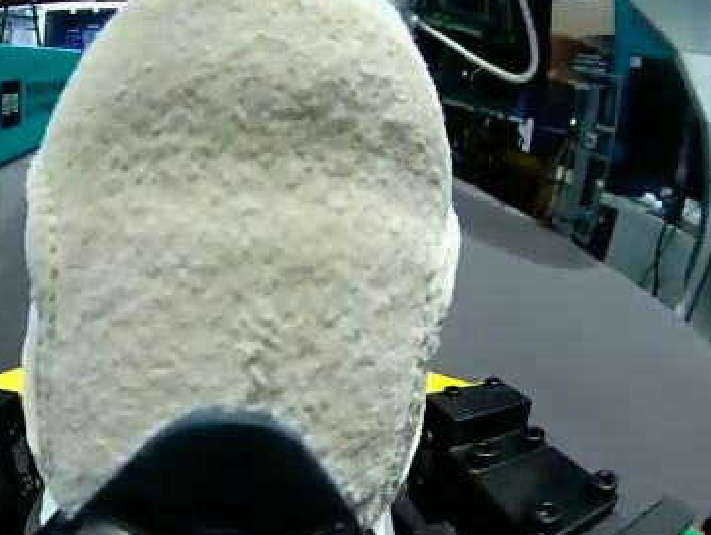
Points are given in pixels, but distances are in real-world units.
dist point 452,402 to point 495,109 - 2902mm
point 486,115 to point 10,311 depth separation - 2538mm
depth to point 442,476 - 74mm
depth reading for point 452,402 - 81mm
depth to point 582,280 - 315mm
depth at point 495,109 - 2600mm
